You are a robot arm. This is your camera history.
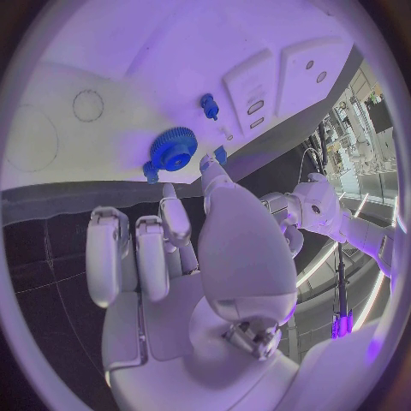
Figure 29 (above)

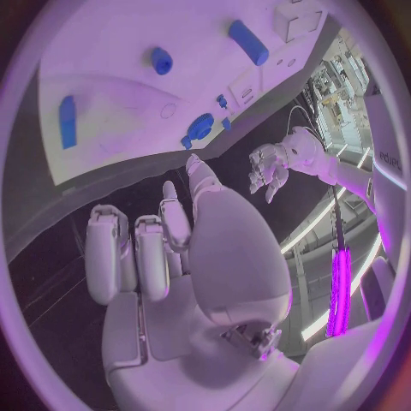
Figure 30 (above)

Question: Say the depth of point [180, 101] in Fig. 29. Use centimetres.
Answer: 8.7 centimeters.

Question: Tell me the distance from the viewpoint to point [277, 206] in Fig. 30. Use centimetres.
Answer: 103.0 centimeters.

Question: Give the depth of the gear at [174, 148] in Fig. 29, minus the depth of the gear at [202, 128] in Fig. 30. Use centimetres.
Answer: -8.8 centimeters.

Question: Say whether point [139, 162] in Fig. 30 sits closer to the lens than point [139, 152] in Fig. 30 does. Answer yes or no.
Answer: No.

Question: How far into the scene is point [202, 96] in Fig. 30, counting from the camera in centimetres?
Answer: 14.5 centimeters.

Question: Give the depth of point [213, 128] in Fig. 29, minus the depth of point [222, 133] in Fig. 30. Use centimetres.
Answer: -23.0 centimeters.

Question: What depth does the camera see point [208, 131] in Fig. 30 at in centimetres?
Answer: 22.8 centimeters.

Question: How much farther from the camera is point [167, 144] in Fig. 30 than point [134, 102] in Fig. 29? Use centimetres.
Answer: 14.9 centimeters.

